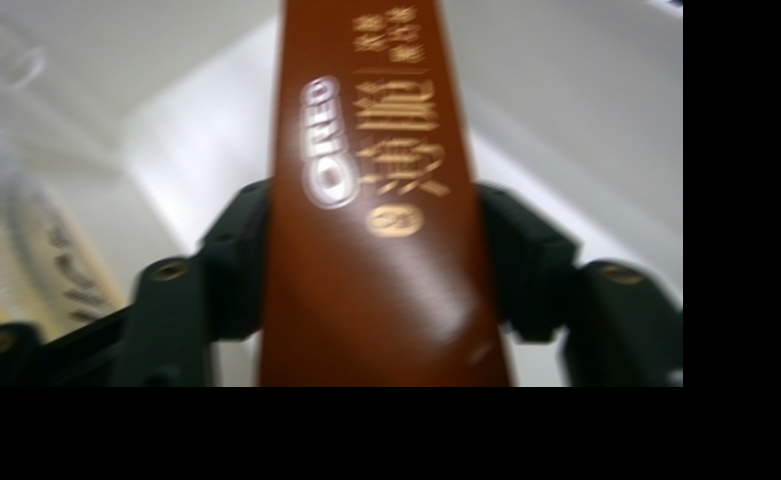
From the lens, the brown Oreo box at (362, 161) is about 9.4 cm away.
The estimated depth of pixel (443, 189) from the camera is 9.1 cm.
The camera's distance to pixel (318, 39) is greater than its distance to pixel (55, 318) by 2.3 cm.
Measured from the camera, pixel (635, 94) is 14.1 cm away.
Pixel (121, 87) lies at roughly 18.1 cm from the camera.
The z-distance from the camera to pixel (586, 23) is 13.8 cm.
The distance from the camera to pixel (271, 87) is 20.2 cm.
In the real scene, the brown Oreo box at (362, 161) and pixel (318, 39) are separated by 5.4 cm, point to point.
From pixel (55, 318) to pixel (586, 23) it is 21.0 cm.
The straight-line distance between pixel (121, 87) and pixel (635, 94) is 23.8 cm.
